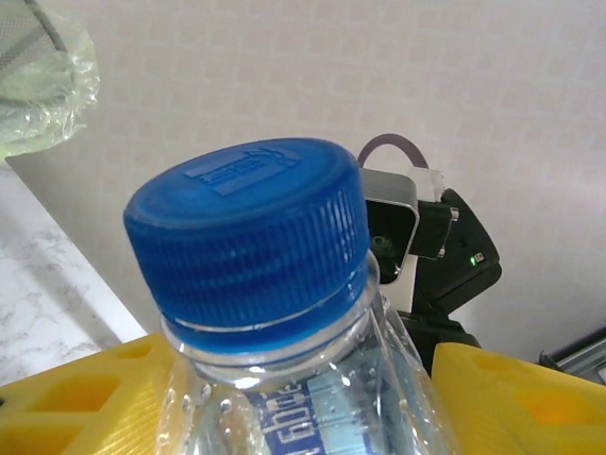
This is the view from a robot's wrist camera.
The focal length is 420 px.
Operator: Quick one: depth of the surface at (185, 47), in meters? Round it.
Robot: It's about 0.64 meters away.
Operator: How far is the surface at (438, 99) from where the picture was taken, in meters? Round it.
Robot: I'd estimate 0.62 meters.
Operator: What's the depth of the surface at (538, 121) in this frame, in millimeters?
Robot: 611 millimeters.
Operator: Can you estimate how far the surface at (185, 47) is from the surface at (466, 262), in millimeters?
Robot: Looks like 567 millimeters.
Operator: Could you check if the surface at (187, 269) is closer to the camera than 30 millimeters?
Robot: no
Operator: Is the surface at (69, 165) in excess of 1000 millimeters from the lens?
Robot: no
